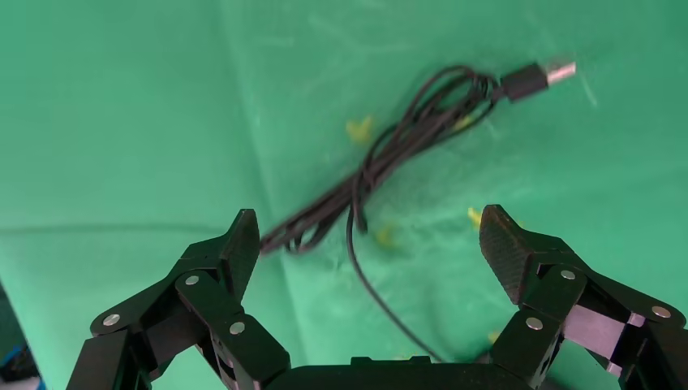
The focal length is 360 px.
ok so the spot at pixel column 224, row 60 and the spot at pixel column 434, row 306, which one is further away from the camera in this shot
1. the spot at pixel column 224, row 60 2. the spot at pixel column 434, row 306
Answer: 2
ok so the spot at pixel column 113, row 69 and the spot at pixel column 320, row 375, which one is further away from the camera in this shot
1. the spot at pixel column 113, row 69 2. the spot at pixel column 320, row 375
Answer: 1
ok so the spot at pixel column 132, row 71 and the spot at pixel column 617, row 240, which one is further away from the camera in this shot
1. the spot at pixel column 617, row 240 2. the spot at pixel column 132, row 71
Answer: 1
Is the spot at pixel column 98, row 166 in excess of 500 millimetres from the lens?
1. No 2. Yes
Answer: 1
